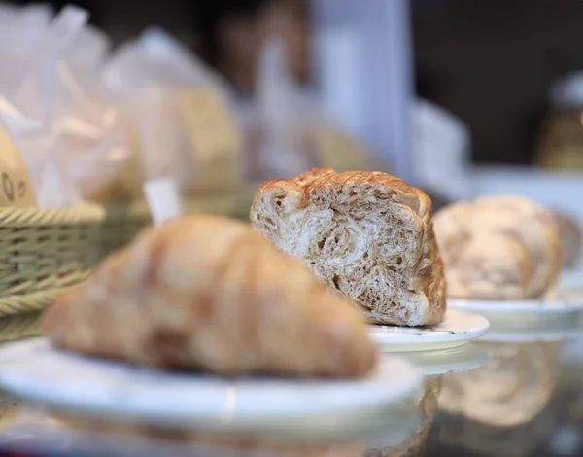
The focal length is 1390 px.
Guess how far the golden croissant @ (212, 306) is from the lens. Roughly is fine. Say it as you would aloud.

sixty-nine centimetres

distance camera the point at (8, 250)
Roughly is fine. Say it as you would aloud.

ninety-two centimetres

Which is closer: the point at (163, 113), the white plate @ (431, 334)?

the white plate @ (431, 334)

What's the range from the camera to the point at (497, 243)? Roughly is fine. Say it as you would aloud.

one hundred one centimetres

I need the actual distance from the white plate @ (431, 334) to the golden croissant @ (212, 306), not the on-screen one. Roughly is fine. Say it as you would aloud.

twenty centimetres

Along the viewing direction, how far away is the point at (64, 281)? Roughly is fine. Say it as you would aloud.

ninety-seven centimetres

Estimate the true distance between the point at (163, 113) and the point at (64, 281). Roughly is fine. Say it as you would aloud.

twenty-five centimetres

